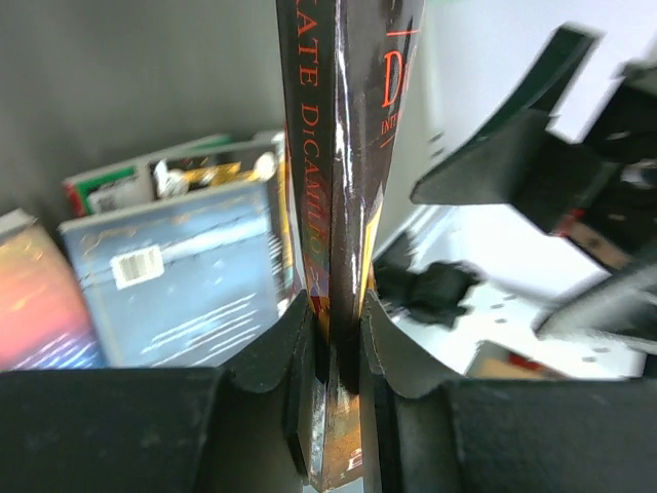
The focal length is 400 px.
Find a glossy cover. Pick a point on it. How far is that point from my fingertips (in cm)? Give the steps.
Where the fingertips would meet: pixel (336, 298), depth ≈ 14.9 cm
Glossy cover: pixel (175, 272), depth ≈ 30.0 cm
Forward = object depth − fingertip depth = 30.0 − 14.9 = 15.1 cm
Right of the fingertips ≈ -12.0 cm
Down from the fingertips ≈ 0.0 cm
Total distance = √(forward² + right² + down²) = √(15.1² + (-12.0)² + 0.0²) = 19.3 cm
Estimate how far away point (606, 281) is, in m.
0.15
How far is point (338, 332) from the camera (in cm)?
11.0
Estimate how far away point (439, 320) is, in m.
0.53
